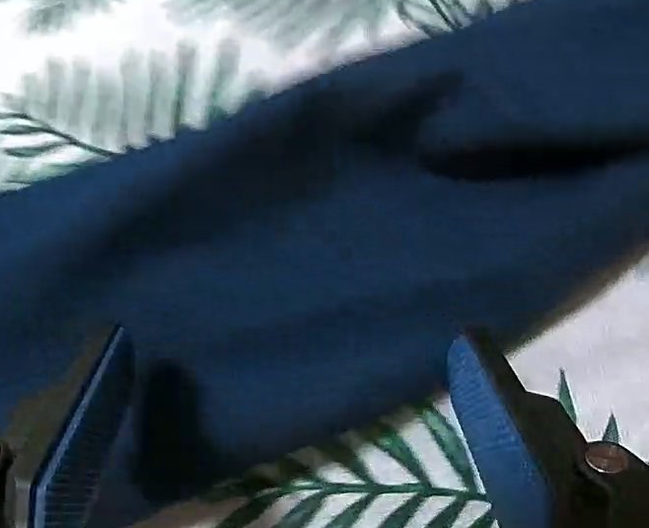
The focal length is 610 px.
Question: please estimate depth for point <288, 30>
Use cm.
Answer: 21.2 centimeters, roughly.

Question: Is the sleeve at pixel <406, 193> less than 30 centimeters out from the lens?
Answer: yes

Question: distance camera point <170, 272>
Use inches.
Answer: 5.5 inches from the camera.

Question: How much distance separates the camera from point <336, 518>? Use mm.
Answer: 132 millimeters, roughly.

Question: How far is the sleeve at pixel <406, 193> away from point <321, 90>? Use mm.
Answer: Close to 34 millimeters.

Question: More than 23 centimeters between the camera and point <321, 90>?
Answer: no

